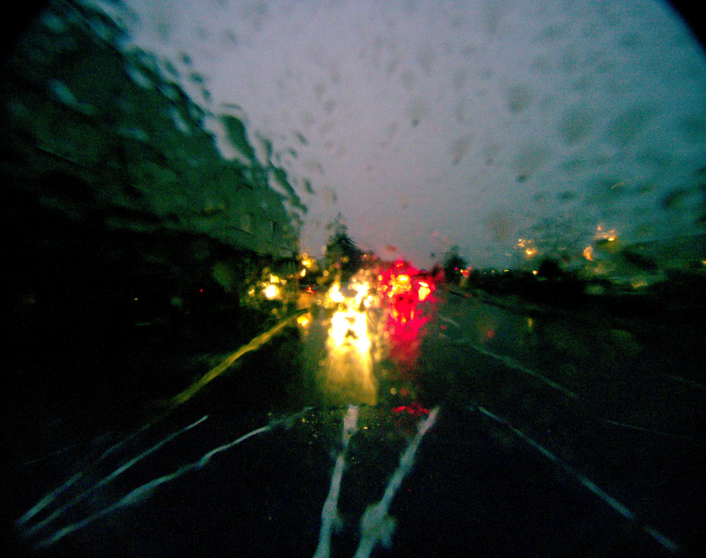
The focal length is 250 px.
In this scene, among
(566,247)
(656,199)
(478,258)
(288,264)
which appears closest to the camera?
(656,199)

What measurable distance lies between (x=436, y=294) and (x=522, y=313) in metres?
14.0

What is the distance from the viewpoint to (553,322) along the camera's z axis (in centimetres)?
918

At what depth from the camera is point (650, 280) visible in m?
17.4

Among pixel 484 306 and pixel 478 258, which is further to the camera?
pixel 478 258

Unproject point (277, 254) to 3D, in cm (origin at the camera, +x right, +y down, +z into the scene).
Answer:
(-596, -214, 1912)

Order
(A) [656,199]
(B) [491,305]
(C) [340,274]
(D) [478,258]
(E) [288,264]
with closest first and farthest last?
1. (A) [656,199]
2. (B) [491,305]
3. (E) [288,264]
4. (D) [478,258]
5. (C) [340,274]

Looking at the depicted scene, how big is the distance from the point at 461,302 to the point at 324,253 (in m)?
26.2

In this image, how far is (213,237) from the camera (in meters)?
11.4

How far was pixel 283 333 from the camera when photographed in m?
8.07

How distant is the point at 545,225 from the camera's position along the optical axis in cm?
2436

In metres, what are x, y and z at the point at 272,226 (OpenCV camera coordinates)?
(-6.10, -4.13, 18.50)

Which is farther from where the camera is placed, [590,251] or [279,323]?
[590,251]

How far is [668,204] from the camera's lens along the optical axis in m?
6.42

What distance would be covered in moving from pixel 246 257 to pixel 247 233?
157cm

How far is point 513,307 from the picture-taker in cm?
1307

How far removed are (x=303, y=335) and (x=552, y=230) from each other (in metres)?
26.7

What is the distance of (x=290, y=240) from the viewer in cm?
2235

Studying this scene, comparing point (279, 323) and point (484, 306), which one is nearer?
point (279, 323)

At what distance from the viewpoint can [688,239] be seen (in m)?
6.25

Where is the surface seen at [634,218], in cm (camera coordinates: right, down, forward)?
(795, -179, 704)

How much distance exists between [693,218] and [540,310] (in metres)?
6.22

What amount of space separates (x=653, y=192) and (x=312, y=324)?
1089 cm
